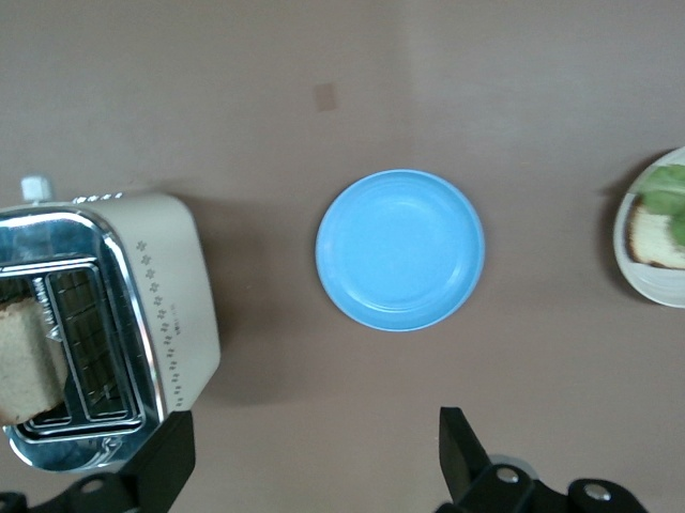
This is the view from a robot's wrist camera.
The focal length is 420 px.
gripper-frame in-plane TCP move to the toaster	Left by 18 cm; up by 4 cm.
the bread slice @ (32,358) left/right of gripper	Left.
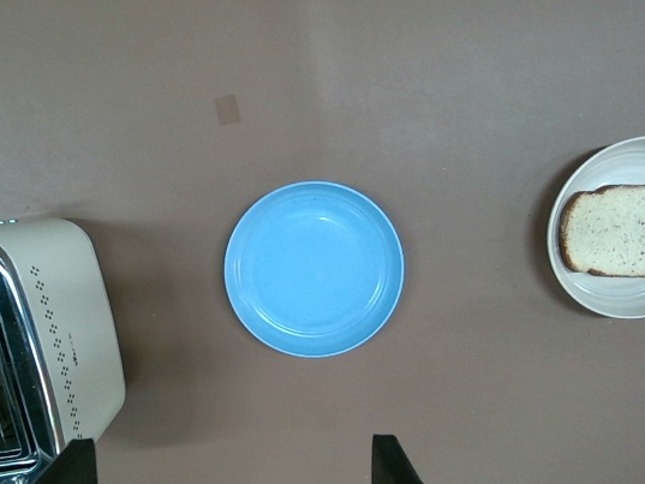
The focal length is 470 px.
gripper-frame in-plane TCP move to the toaster	Left by 20 cm; up by 2 cm.
the blue plate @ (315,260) left/right of gripper	Right.
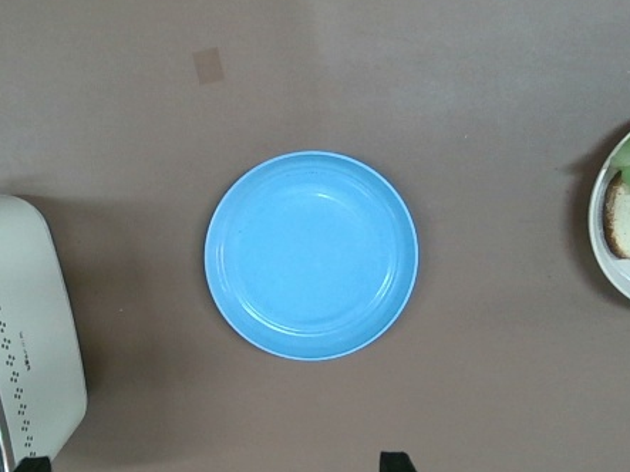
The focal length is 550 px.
gripper-frame in-plane TCP move to the round blue plate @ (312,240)	Right by 6 cm; up by 5 cm.
